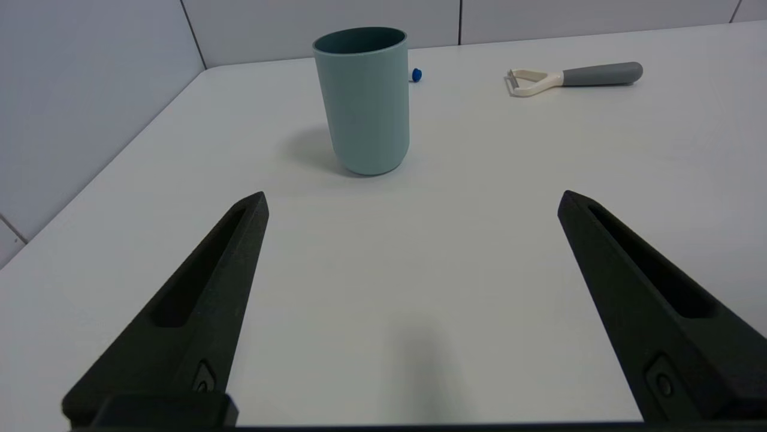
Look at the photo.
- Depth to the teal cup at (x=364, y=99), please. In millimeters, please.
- about 285 mm
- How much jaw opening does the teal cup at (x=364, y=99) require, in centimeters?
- about 6.7 cm
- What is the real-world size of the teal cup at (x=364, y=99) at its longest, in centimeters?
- about 12.2 cm
